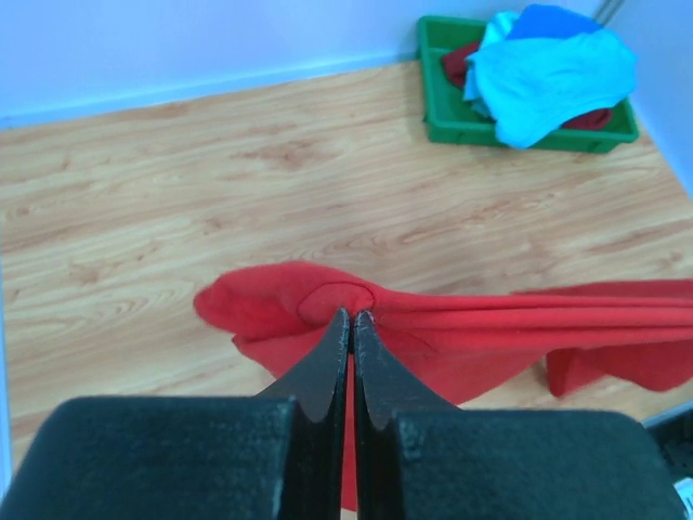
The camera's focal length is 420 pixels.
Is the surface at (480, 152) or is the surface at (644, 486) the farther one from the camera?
surface at (480, 152)

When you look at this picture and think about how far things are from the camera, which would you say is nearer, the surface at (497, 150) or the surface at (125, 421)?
surface at (125, 421)

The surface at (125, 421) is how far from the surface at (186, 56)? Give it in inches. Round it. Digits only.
30

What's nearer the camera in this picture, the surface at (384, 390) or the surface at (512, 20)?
surface at (384, 390)

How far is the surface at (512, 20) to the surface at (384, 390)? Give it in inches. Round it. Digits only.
33

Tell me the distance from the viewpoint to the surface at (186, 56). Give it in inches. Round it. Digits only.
26

